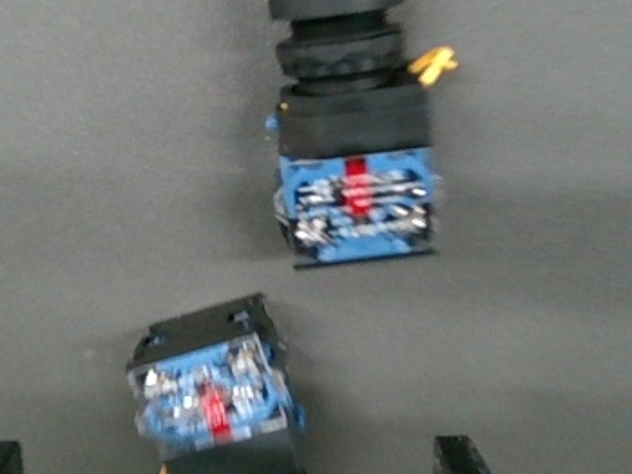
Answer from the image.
Depth check: which is nearer the camera, the point at (339, 0) or the point at (373, 317)?
That's the point at (339, 0).
How much distance separates the camera from the point at (67, 335)? A rough figure will do.
It's about 0.19 m away.
Which is nearer in depth, the point at (426, 149) or the point at (571, 400)?
That's the point at (426, 149).
The point at (446, 397) and the point at (234, 22): which is further from the camera?
Farther: the point at (446, 397)
Judging from the image, how far is the point at (234, 22) from the point at (67, 335)? A rough figure will do.
Close to 0.09 m.
